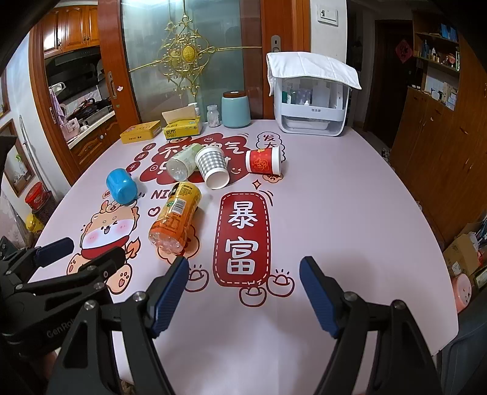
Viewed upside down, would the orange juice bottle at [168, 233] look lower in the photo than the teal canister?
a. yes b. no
b
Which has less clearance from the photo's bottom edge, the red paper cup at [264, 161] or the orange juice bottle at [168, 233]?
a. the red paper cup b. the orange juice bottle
b
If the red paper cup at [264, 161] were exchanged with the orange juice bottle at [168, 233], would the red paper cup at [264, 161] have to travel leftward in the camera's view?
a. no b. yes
b
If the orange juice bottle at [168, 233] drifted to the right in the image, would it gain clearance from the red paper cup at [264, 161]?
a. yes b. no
b
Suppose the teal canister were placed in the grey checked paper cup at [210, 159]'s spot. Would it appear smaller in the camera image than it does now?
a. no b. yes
a
